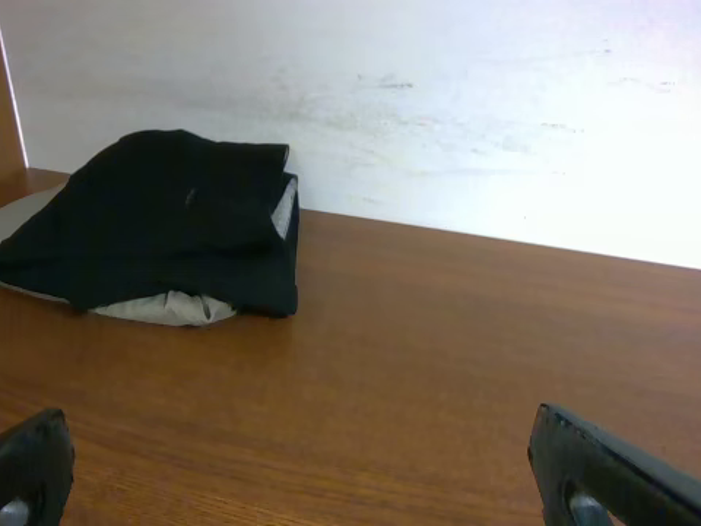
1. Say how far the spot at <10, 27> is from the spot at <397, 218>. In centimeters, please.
56.0 centimeters
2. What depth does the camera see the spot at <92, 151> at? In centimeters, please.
I'd estimate 63.7 centimeters.
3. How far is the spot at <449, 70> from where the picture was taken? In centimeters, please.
The spot at <449, 70> sits about 53.9 centimeters away.
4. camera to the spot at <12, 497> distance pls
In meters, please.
Approximately 0.071 meters.
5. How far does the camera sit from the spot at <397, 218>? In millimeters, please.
Around 629 millimeters.
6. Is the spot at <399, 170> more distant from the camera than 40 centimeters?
Yes.
